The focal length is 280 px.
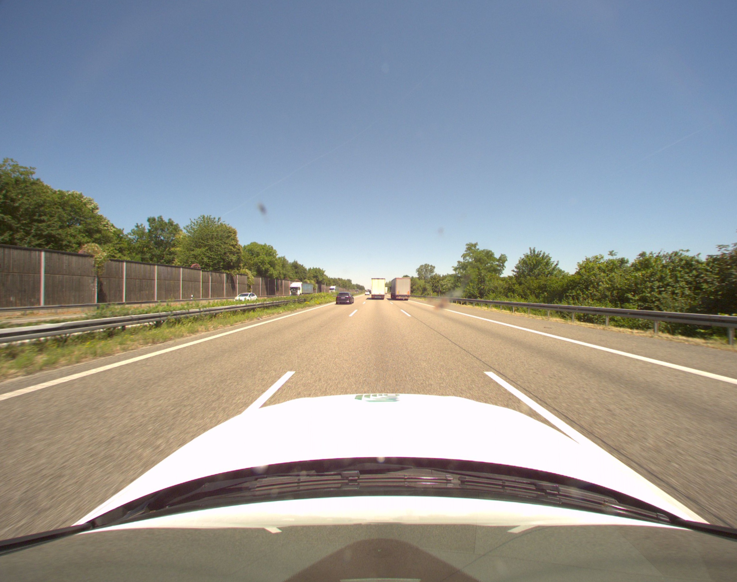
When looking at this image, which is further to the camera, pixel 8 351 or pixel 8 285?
pixel 8 285

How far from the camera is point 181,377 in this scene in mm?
5017

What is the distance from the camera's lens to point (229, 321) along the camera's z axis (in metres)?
13.0

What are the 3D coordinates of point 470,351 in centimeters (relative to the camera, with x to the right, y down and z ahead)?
(243, 154, 694)

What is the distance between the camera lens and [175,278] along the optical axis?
38589 mm

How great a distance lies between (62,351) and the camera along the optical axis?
6.50 metres

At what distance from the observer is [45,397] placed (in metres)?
4.16

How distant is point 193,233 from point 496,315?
4954cm

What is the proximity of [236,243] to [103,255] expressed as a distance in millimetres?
30371

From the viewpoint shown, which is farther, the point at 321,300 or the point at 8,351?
the point at 321,300

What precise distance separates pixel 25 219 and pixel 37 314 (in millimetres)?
9056

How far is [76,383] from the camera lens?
4.79 m

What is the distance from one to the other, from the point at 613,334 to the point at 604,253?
14.0m

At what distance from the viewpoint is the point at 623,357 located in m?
6.24

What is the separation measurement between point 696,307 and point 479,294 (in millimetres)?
22154

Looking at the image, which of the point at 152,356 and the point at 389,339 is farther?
the point at 389,339

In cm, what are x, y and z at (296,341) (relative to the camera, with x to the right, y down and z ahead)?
(-240, 159, 855)

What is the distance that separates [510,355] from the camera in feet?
21.0

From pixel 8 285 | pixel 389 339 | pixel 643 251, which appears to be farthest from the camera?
pixel 8 285

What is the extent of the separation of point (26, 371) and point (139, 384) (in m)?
3.05

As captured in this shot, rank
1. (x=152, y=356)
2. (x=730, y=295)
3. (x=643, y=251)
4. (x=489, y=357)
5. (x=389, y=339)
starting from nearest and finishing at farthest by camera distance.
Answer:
(x=489, y=357) < (x=152, y=356) < (x=389, y=339) < (x=730, y=295) < (x=643, y=251)

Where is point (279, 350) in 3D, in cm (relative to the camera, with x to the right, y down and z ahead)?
(-252, 160, 735)

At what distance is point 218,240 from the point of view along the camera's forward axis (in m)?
50.3
